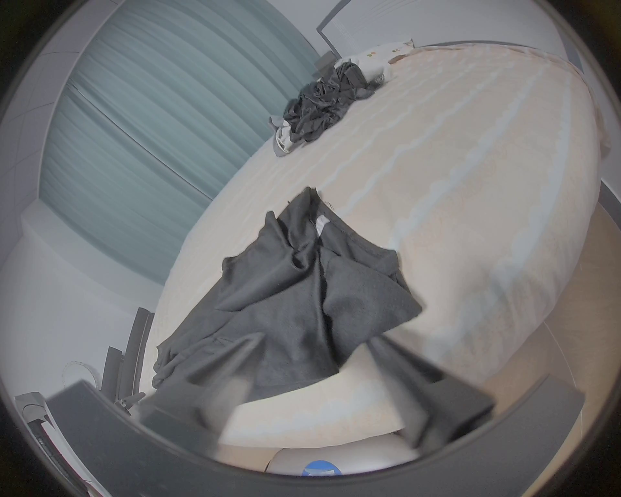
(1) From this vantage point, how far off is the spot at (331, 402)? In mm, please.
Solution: About 94 mm.
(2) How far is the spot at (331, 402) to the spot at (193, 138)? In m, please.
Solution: Straight line: 1.866 m.
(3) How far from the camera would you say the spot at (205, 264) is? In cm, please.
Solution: 43.7 cm.
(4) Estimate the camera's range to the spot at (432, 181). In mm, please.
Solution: Roughly 126 mm from the viewpoint.
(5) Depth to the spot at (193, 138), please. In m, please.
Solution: Roughly 1.142 m from the viewpoint.
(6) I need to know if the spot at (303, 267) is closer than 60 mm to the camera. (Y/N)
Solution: N
